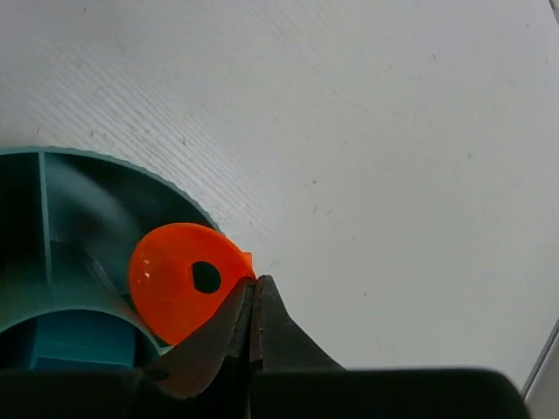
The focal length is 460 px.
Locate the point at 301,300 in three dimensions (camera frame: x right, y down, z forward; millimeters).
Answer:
(15, 64, 321)

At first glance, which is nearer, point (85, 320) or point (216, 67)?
point (85, 320)

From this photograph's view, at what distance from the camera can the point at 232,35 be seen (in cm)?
26.9

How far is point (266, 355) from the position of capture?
8.2 cm

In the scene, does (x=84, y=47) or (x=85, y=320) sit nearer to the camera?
(x=85, y=320)

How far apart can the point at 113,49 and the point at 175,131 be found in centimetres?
5.2

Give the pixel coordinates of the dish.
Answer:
(96,165)

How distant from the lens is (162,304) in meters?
0.165

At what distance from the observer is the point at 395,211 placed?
35.9 centimetres

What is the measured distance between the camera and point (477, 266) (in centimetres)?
42.7

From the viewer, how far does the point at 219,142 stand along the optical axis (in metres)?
0.273

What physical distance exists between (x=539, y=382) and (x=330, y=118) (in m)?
0.472

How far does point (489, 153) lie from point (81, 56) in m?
0.341

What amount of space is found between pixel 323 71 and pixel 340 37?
0.026 metres

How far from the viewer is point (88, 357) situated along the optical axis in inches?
5.57

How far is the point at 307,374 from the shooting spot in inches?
1.32

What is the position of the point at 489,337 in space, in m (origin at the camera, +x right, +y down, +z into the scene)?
(0.209, 0.128, 0.454)

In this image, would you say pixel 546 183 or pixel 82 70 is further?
pixel 546 183
